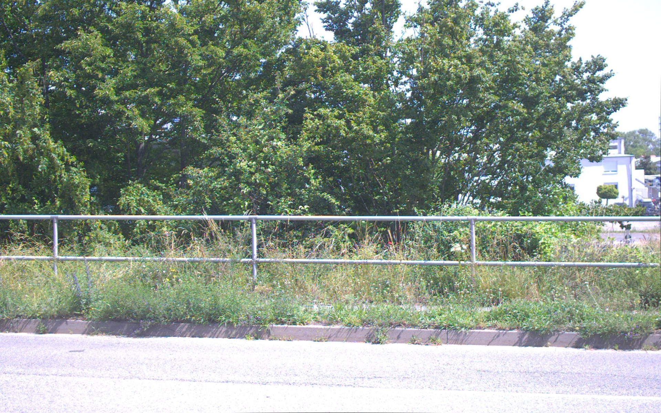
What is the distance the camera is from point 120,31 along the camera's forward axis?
21457mm

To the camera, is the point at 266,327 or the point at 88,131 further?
the point at 88,131

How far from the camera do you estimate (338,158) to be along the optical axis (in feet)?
63.3

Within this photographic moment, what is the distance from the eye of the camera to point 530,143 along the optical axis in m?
20.3

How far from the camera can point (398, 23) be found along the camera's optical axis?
1939 centimetres

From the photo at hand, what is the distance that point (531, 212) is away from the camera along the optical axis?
18.9 meters

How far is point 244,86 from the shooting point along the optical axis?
20.8 m

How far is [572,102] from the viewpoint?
1805 cm

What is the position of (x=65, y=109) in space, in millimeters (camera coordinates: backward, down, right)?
(-22858, -1784, -5091)

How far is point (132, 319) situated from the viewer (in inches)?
528

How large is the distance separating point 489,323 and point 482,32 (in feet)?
31.1

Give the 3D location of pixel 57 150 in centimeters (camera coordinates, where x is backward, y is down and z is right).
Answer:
(-1861, -81, -427)

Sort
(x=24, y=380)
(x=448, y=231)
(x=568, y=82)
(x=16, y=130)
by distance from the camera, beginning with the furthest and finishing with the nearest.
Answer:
(x=568, y=82), (x=16, y=130), (x=448, y=231), (x=24, y=380)

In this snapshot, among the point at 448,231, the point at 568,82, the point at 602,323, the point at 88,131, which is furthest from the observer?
the point at 568,82

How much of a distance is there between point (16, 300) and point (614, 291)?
7.50 m

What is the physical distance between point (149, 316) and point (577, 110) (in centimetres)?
797

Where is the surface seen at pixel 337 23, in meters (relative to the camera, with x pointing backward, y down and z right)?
(-19.09, -2.87, 0.15)

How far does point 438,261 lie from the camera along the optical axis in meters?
16.3

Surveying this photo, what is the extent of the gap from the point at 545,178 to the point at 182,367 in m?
10.7

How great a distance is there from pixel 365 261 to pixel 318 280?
683 millimetres

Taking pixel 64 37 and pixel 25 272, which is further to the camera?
pixel 64 37

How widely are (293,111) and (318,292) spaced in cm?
317

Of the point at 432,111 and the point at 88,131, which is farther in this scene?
the point at 88,131
